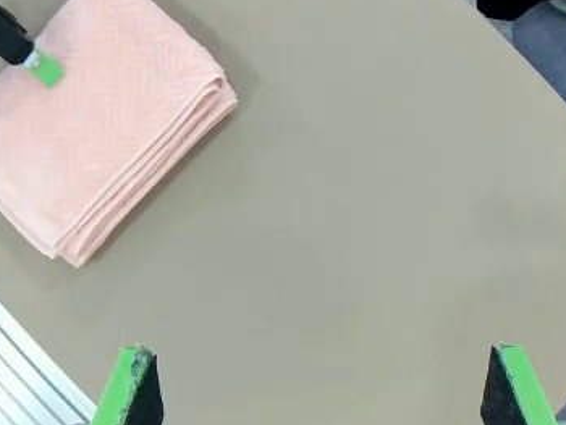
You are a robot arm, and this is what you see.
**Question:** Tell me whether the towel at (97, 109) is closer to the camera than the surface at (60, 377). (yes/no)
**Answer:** yes

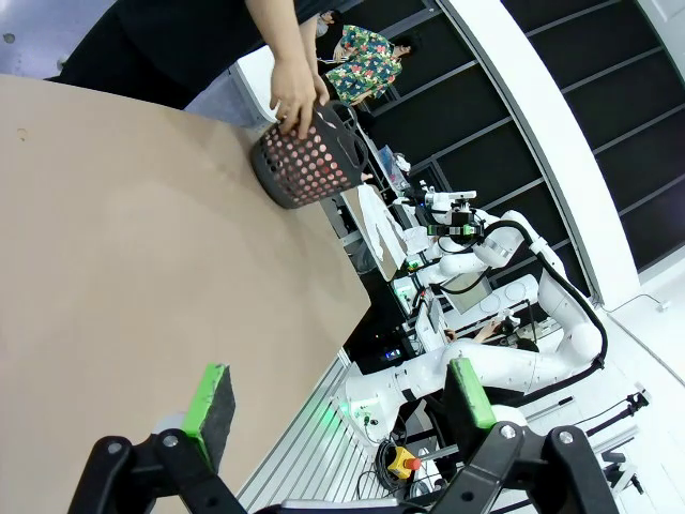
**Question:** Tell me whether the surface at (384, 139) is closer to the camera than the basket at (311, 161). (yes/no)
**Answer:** no

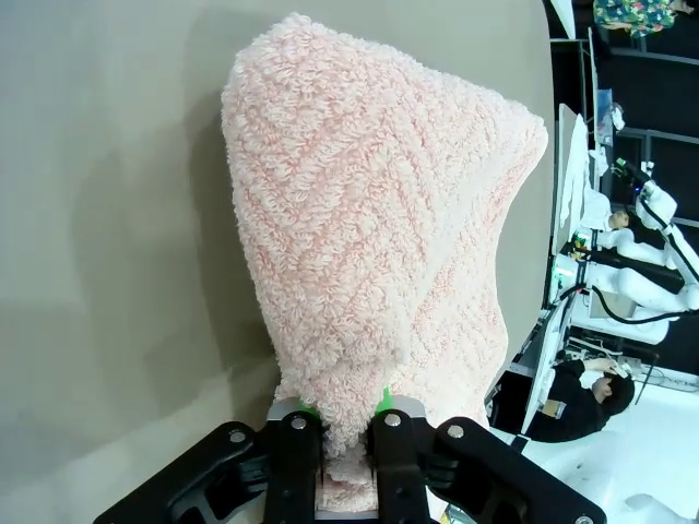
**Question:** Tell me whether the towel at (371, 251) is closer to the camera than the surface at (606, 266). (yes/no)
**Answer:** yes

